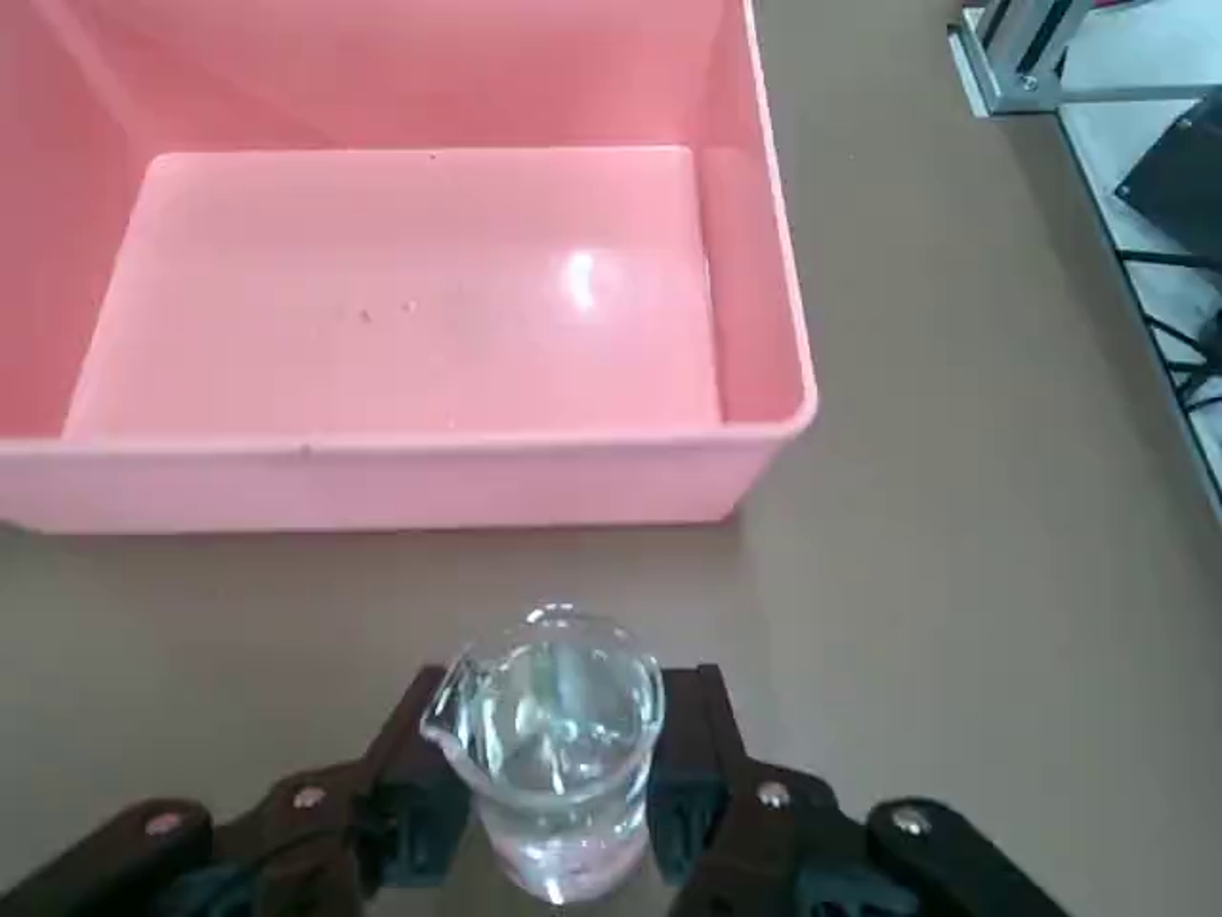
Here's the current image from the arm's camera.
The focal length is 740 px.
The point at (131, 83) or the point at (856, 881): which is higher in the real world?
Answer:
point at (856, 881)
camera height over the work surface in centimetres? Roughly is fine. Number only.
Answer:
30
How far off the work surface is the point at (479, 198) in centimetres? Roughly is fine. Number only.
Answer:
0
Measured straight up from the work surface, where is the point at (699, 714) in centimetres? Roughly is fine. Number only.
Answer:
17
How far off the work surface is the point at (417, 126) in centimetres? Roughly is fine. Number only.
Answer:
2
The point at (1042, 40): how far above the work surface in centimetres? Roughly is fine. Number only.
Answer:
3
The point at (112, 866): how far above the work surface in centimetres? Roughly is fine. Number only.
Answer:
21
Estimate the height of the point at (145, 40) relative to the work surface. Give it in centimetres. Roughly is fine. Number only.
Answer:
7
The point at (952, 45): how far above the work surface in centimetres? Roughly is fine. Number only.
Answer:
0
